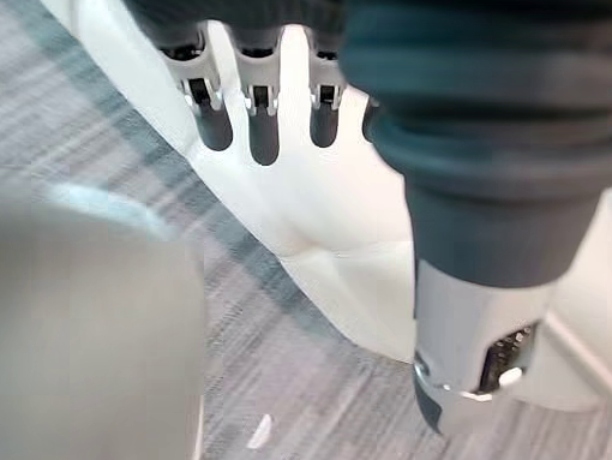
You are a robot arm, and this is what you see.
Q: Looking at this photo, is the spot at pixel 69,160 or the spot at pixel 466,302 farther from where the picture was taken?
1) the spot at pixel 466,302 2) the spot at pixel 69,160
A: 2)
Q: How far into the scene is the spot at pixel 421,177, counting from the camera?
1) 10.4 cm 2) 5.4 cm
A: 2)
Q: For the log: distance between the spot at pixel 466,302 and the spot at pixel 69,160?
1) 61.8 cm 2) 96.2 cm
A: 1)
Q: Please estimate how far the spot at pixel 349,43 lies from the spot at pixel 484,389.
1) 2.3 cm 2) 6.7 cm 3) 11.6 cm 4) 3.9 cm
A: 2)
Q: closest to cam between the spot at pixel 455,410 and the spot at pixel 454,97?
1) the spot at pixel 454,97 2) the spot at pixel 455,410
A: 1)
